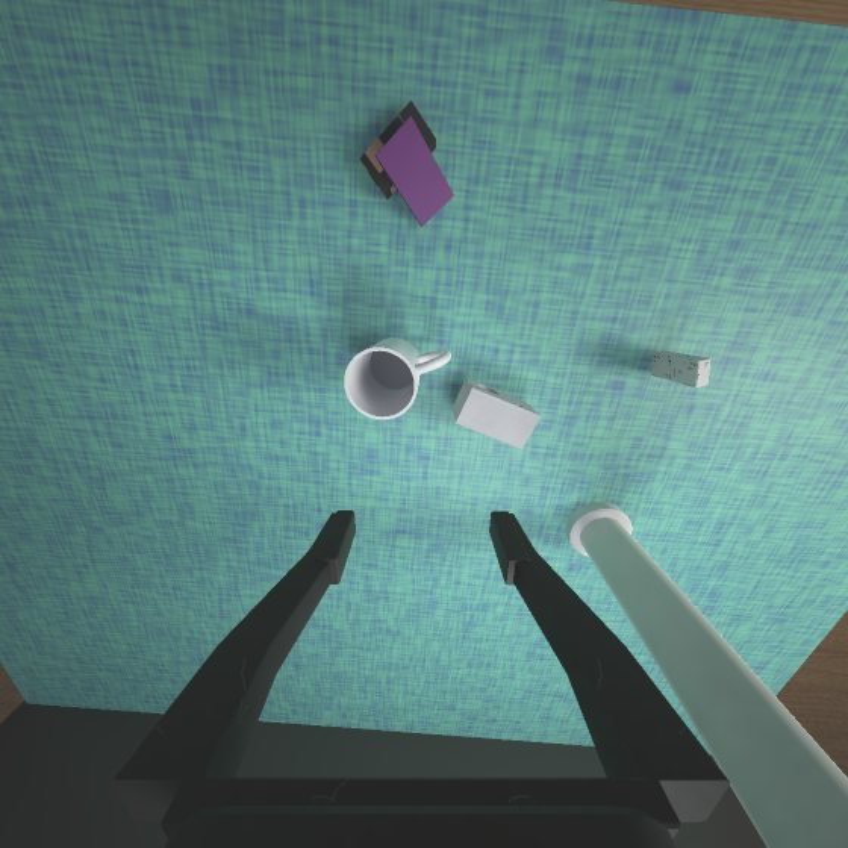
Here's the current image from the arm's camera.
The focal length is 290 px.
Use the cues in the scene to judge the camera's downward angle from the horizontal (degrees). 69 degrees
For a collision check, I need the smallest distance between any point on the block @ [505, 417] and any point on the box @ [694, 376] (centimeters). 15.8 cm
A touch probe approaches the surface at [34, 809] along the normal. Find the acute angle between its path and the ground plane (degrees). 0 degrees
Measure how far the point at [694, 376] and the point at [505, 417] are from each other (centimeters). 19.8 cm
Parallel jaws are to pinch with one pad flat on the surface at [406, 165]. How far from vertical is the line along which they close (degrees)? 21 degrees
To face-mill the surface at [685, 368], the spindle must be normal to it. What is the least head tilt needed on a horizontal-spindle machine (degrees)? 0 degrees
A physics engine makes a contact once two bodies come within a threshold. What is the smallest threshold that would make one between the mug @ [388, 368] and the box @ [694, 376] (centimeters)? 25.2 cm
